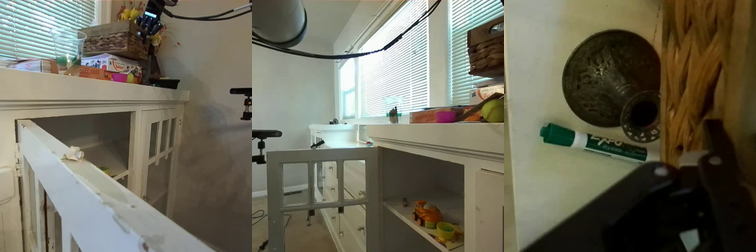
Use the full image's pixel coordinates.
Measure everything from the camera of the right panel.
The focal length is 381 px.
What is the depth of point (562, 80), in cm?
33.1
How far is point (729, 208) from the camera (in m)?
0.096
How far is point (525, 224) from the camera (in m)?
0.368
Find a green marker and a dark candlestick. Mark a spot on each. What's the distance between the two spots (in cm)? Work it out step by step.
Green marker: at (595, 143), depth ≈ 35.0 cm
Dark candlestick: at (610, 78), depth ≈ 32.3 cm
Difference in the image plane ≈ 6.2 cm
Depth difference = 35.0 − 32.3 = 2.7 cm
Distance = √(difference in the image plane² + depth difference²) = √(6.2² + 2.7²) = 6.8 cm
